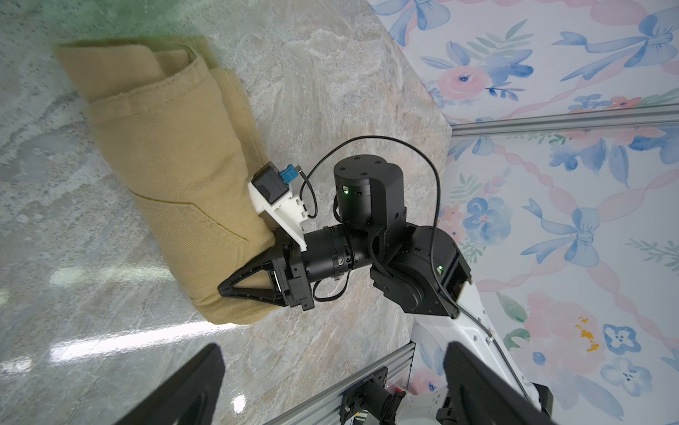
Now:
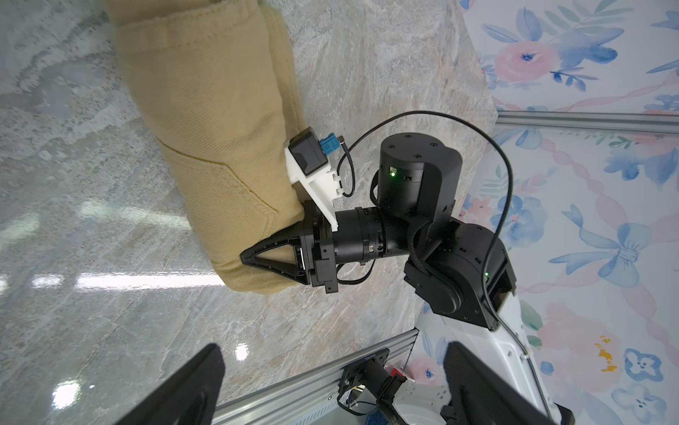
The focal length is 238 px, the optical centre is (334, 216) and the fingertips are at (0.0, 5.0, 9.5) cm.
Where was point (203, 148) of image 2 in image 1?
[170, 192]
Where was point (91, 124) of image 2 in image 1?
[66, 185]
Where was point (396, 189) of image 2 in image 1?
[352, 204]
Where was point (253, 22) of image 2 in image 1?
[205, 85]
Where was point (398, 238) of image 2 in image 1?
[363, 249]
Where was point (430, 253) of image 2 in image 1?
[392, 257]
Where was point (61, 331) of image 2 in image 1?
[38, 391]
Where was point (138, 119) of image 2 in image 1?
[110, 175]
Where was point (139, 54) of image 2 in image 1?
[108, 121]
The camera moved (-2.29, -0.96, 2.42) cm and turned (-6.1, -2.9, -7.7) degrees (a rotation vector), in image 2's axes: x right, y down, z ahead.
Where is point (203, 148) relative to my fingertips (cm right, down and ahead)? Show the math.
Match in image 1: (170, 192)
Lens distortion: small
Corrected for the turn = (170, 192) rotated by (6.1, 2.9, 7.7) degrees = (190, 146)
Shift in x = 190 - 203 = -13 px
Pixels from centre = 190 - 334 = -144 px
Depth = (focal length × move right - pixels from centre × move ahead) / shift = (238 × (-2.29) - (-144) × 2.42) / (-13) = (-545.02 - (-348.48)) / (-13) = -196.54 / (-13) = 15.1 cm
Right of the camera ≈ -8.3 cm
Down from the camera ≈ -4.1 cm
From the fingertips = (right, down, depth) - fingertips = (-8.3, -4.1, 15.1) - (0.0, 5.0, 9.5) = (-8.3, -9.1, 5.6) cm
If I closed now, would that point be between the fingertips? no
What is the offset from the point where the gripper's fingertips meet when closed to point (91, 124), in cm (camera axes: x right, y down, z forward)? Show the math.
Match in image 1: (66, 185)
Lens distortion: small
Corrected for the turn = (66, 185) rotated by (6.1, 2.9, 7.7) degrees = (93, 127)
Shift in y = 127 - 124 = 3 px, too small to triangulate
Estimated depth ≈ 17.8 cm
Right of the camera ≈ -18.3 cm
Down from the camera ≈ -6.5 cm
From the fingertips = (right, down, depth) - fingertips = (-18.3, -6.5, 17.8) - (0.0, 5.0, 9.5) = (-18.3, -11.5, 8.3) cm
If I closed now, would that point be between the fingertips? no
